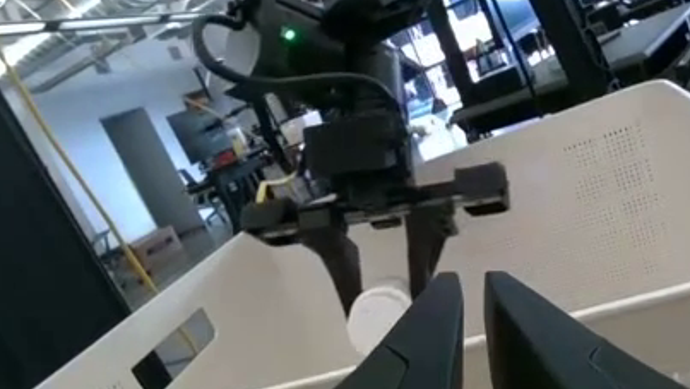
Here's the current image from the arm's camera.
For this image, determine the depth of the bin at pixel (636, 213).
Options: 8 inches | 2 inches | 16 inches | 4 inches
Answer:
16 inches
For this image, determine the depth of the surface at (243, 256).
Options: 12 inches | 20 inches | 4 inches | 7 inches
Answer:
20 inches
For this image, determine the depth of the surface at (410, 175).
Options: 8 inches | 24 inches | 5 inches | 14 inches
Answer:
14 inches
